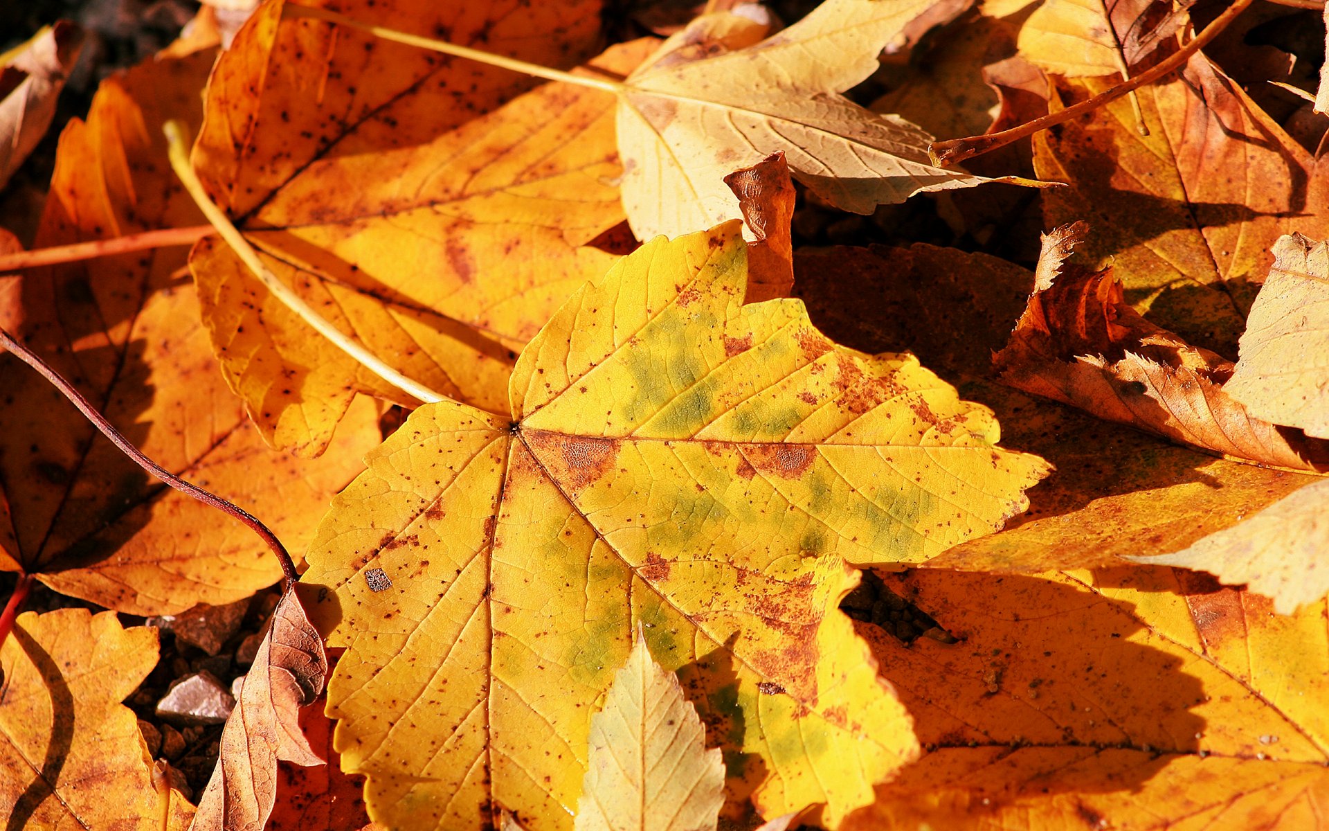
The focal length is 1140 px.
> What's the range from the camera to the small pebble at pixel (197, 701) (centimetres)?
Approximately 19.5 cm.
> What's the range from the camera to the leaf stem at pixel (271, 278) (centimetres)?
Approximately 18.9 cm.
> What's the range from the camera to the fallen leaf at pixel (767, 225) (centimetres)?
Approximately 16.9 cm.
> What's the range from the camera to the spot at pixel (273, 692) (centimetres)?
Approximately 17.0 cm.
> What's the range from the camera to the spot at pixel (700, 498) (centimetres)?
Approximately 16.6 cm.
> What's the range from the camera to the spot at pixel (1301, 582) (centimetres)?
Approximately 14.3 cm.
